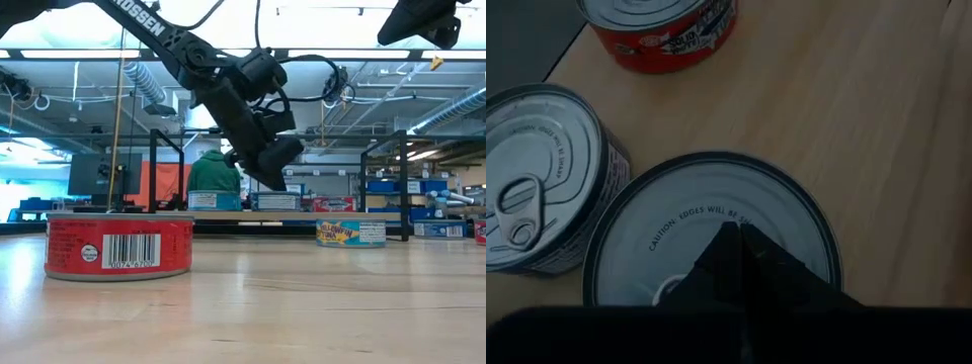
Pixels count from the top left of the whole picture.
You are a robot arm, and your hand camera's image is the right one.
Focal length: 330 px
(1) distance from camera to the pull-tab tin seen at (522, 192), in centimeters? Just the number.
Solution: 13.1
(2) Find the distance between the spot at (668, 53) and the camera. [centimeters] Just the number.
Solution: 17.2
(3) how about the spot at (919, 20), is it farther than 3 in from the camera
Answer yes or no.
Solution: Yes
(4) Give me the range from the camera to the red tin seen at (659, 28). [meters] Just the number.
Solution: 0.158
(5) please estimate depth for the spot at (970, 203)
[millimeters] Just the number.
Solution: 175
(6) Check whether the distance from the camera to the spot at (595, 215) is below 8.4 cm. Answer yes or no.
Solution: No
